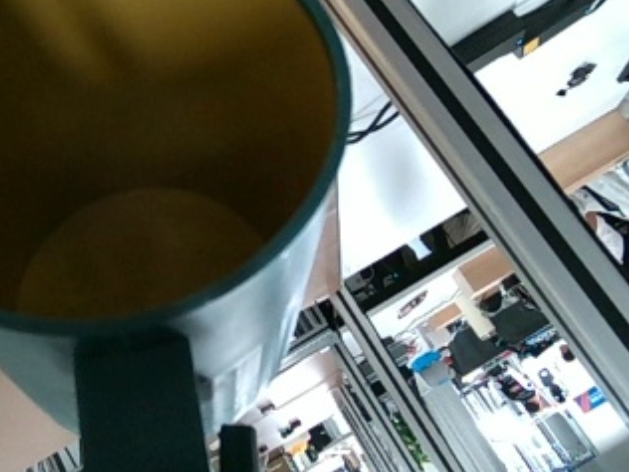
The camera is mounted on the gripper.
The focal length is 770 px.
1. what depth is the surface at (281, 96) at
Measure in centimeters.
15.3 centimetres from the camera.
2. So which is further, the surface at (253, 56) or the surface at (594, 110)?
the surface at (594, 110)
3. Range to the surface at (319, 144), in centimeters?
Depth: 14.3 centimetres.
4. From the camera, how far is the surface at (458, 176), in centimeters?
Around 50.2 centimetres.
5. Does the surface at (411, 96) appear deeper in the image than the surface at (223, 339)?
Yes
